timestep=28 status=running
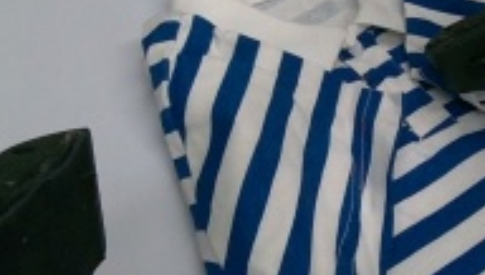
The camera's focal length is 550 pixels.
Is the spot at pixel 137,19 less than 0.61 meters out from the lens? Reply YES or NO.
YES
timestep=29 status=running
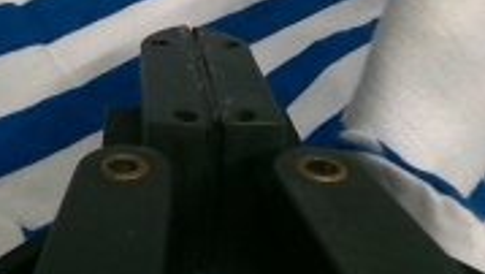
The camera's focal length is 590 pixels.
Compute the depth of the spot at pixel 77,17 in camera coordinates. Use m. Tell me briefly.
Looks like 0.126 meters.
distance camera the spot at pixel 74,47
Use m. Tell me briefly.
Maybe 0.123 meters.
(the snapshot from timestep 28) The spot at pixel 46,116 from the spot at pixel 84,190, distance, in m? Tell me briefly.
Close to 0.132 meters.
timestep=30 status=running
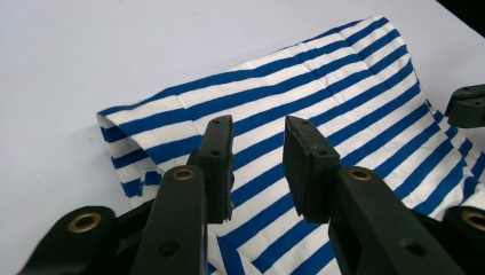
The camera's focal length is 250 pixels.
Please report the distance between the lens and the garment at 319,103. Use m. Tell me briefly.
Estimated at 0.205 meters.
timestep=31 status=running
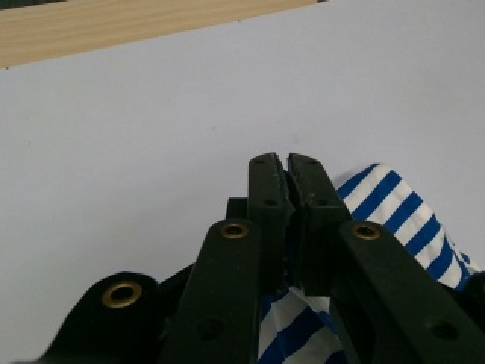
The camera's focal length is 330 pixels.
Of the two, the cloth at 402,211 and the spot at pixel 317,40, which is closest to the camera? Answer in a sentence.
The nearer one is the cloth at 402,211.
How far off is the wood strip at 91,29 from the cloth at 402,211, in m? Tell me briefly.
Just about 0.315 meters.
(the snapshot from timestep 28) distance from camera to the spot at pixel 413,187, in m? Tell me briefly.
About 0.209 meters from the camera.
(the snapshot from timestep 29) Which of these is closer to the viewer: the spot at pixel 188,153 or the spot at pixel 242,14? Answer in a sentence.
Pretty sure it's the spot at pixel 188,153.
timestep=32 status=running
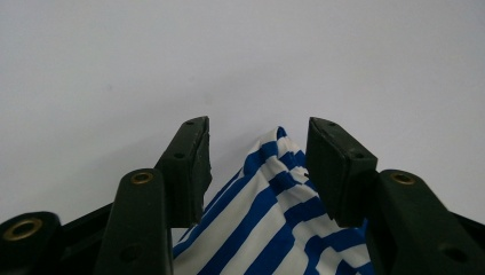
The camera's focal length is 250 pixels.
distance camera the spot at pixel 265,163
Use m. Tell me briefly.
0.150 meters or so.
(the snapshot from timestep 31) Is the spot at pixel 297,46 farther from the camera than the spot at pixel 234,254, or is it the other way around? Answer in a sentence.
The more distant is the spot at pixel 297,46.
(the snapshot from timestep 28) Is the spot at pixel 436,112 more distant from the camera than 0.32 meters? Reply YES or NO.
NO
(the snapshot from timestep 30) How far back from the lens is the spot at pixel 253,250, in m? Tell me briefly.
Depth: 0.138 meters.
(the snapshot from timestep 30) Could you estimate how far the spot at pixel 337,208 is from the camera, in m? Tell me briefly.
Maybe 0.075 meters.
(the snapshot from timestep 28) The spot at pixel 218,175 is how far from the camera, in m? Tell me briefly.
Approximately 0.184 meters.
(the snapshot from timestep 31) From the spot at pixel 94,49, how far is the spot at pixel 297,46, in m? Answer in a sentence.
I get 0.187 meters.
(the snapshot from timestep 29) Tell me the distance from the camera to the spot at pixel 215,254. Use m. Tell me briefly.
Roughly 0.087 meters.
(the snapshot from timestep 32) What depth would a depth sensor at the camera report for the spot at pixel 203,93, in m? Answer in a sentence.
That's 0.172 meters.
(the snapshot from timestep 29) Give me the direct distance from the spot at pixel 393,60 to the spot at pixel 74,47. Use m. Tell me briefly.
About 0.065 meters, straight-line.
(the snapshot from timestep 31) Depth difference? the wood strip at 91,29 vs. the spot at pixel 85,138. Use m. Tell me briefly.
Around 0.082 meters deeper.
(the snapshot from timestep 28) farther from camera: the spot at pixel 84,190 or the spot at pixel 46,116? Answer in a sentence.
The spot at pixel 46,116 is further away.
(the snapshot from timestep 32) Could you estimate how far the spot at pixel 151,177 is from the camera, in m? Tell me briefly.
0.072 meters.
